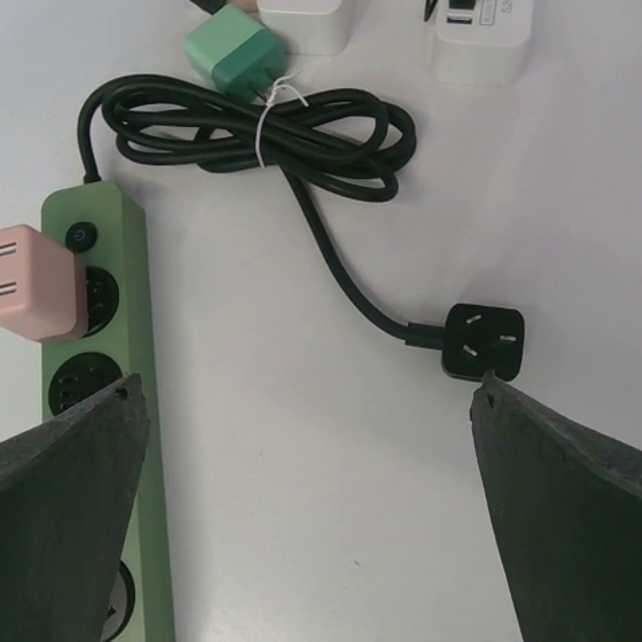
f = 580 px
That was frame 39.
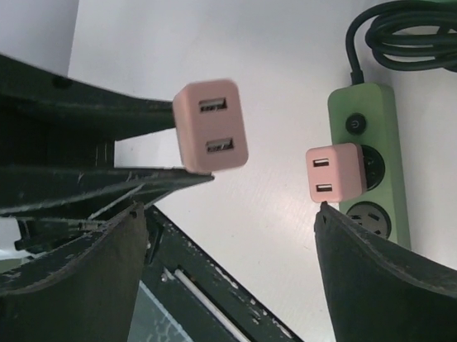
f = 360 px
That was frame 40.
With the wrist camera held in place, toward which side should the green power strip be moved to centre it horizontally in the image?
left
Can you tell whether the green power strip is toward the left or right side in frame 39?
left
